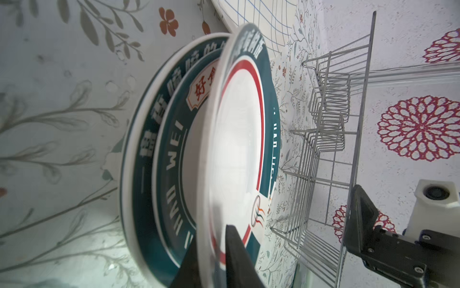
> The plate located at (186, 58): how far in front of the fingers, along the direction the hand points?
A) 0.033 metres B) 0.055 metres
A
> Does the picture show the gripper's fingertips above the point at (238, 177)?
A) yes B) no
B
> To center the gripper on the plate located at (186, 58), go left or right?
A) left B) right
A
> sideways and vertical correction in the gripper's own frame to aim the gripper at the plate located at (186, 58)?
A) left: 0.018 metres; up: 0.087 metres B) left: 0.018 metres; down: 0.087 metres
A
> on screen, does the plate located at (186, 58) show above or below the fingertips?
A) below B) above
B
